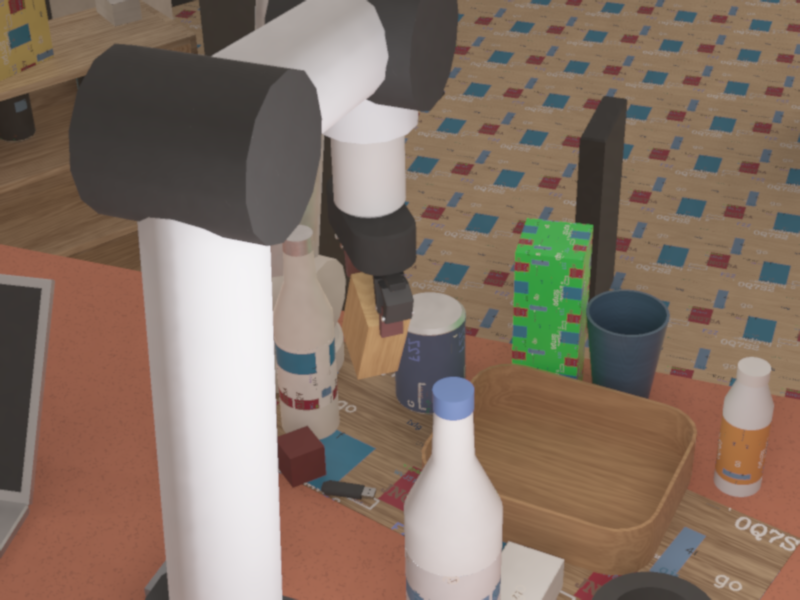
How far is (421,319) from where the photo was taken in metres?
1.42

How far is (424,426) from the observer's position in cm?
145.0

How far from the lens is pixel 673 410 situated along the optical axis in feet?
4.52

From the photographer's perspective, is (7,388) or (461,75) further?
(461,75)

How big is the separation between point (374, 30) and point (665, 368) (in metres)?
2.17

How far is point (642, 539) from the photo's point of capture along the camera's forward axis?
1.25 meters

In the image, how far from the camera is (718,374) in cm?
297.4

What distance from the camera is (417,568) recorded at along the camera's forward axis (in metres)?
1.08

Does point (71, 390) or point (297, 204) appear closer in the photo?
point (297, 204)

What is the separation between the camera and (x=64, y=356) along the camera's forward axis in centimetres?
156.7

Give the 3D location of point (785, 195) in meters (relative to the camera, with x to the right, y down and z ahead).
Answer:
(0.987, -0.268, 3.586)

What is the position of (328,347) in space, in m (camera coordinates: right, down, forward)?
(-0.071, 0.047, 1.383)

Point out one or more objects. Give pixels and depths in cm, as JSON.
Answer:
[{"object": "plug", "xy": [348, 490], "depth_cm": 135.9}]

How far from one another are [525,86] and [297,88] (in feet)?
11.25

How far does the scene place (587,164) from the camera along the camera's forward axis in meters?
2.89

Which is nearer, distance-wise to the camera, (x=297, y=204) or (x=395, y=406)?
(x=297, y=204)

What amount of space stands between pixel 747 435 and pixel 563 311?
0.709 ft

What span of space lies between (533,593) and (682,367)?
1860 millimetres
